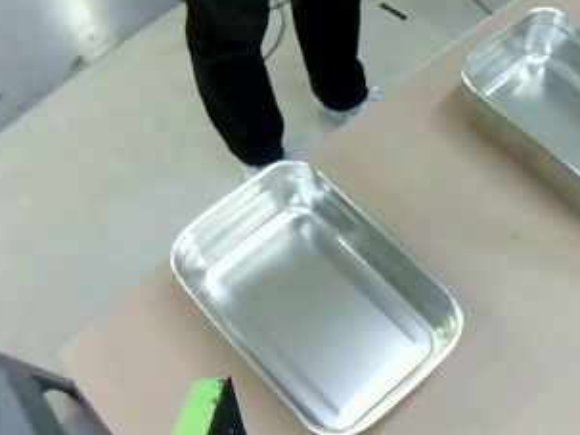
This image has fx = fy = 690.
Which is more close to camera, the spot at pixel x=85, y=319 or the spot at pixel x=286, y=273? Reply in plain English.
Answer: For the spot at pixel x=85, y=319 versus the spot at pixel x=286, y=273, closer to the camera is the spot at pixel x=286, y=273.
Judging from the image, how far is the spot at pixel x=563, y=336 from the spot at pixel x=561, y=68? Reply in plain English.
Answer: The actual distance between the spot at pixel x=563, y=336 and the spot at pixel x=561, y=68 is close to 251 millimetres.
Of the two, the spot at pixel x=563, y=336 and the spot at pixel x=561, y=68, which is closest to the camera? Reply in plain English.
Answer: Looking at the spot at pixel x=563, y=336 and the spot at pixel x=561, y=68, what sits nearer the lens is the spot at pixel x=563, y=336.
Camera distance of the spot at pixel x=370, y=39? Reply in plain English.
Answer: The camera sees the spot at pixel x=370, y=39 at a depth of 1777 millimetres.
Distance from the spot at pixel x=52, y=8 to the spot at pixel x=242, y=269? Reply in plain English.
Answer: The spot at pixel x=242, y=269 and the spot at pixel x=52, y=8 sit about 1774 millimetres from each other.
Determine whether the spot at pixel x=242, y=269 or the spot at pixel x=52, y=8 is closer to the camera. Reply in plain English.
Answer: Of the two, the spot at pixel x=242, y=269 and the spot at pixel x=52, y=8, the one nearest the camera is the spot at pixel x=242, y=269.
